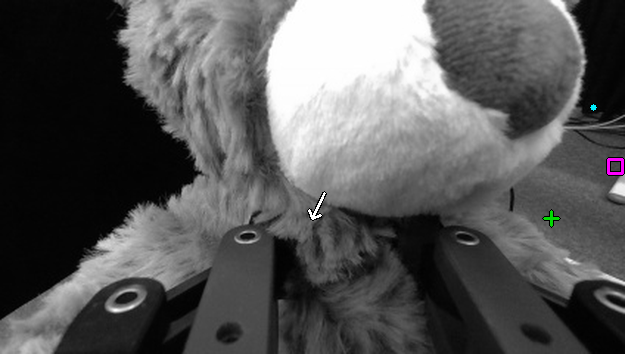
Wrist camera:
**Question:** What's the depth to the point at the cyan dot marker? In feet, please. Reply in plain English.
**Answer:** The camera is 5.4 ft from the point at the cyan dot marker.

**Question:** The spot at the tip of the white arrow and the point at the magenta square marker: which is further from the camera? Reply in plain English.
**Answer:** The more distant is the point at the magenta square marker.

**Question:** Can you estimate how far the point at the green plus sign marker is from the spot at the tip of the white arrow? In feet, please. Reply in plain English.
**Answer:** That's roughly 4.8 ft.

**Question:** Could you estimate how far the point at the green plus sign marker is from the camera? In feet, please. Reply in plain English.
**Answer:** About 3.9 ft.

